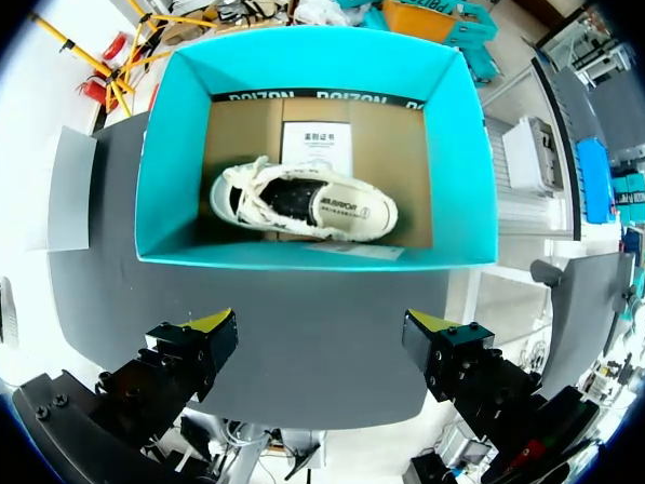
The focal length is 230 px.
Straight-line distance, the surface at (447, 193) to the surface at (307, 279): twenty-five centimetres.
The segment joining the surface at (207, 89) and the surface at (294, 328) has a length of forty-three centimetres.
Seen from the camera, the surface at (294, 328) lies at a depth of thirty-five centimetres.
The surface at (207, 89) appears at a camera distance of twenty-nine centimetres.
